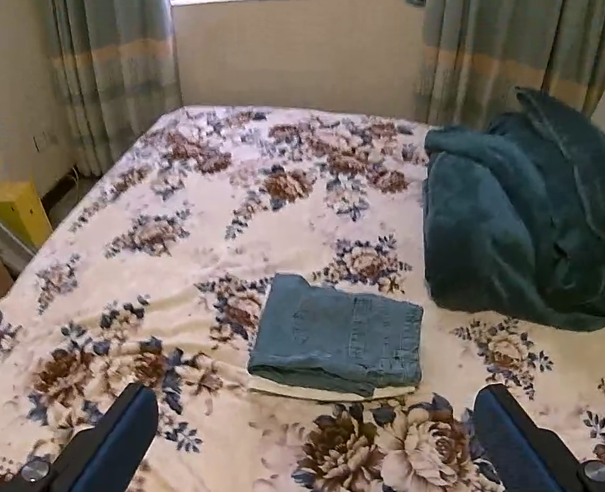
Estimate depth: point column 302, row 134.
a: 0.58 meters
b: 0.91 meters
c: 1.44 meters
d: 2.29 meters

c

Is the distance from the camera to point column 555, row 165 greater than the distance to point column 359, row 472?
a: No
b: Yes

b

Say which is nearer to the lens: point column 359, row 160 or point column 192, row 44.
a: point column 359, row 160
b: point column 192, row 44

a

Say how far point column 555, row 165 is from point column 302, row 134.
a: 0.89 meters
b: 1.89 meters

a

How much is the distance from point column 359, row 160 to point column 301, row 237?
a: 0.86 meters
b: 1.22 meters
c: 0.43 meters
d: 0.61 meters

c

